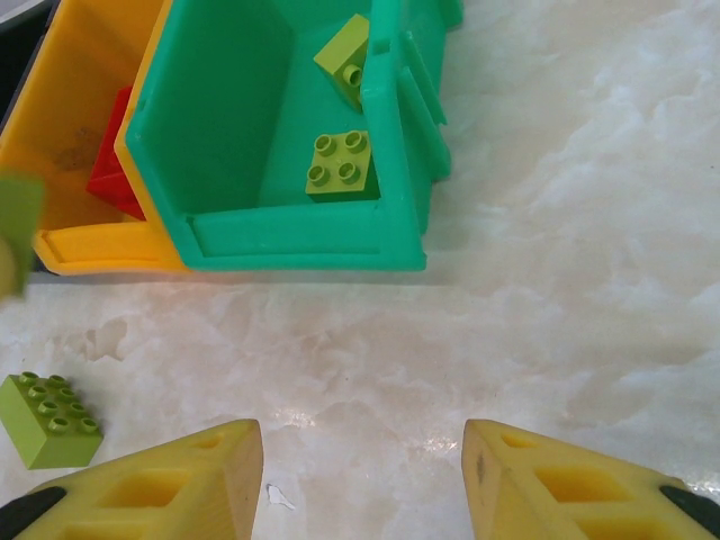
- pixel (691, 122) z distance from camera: 165 millimeters
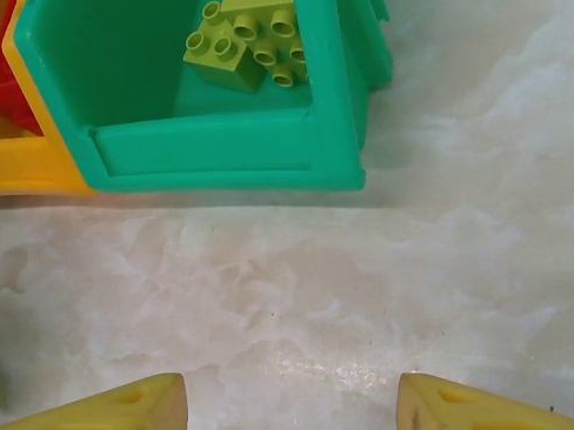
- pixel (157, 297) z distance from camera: 207 millimeters
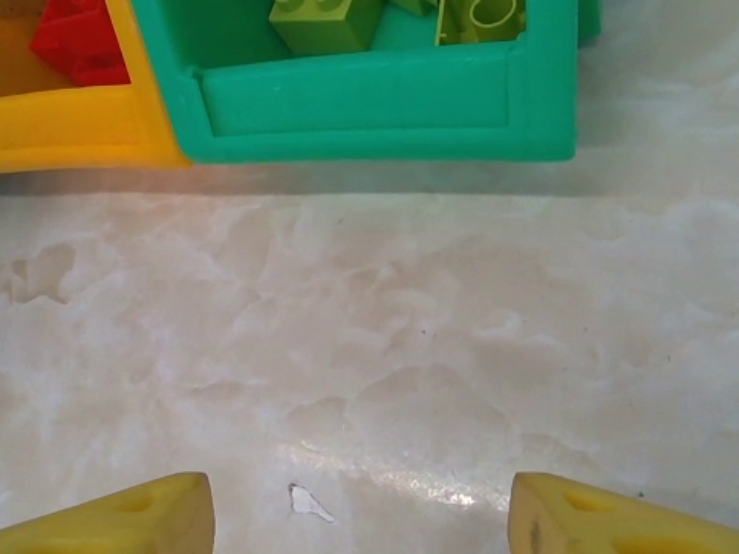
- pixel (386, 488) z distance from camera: 164 millimeters
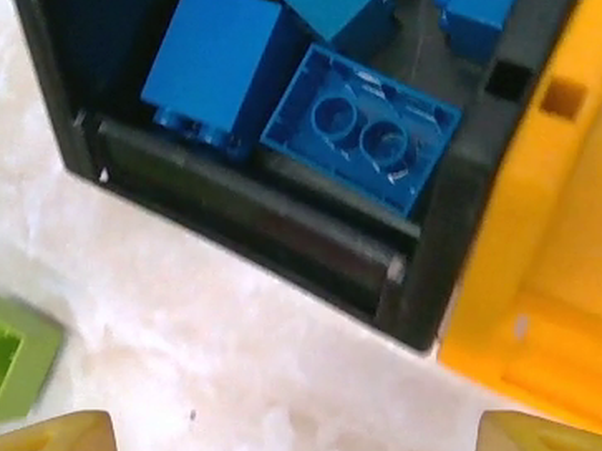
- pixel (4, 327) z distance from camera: 205 millimeters
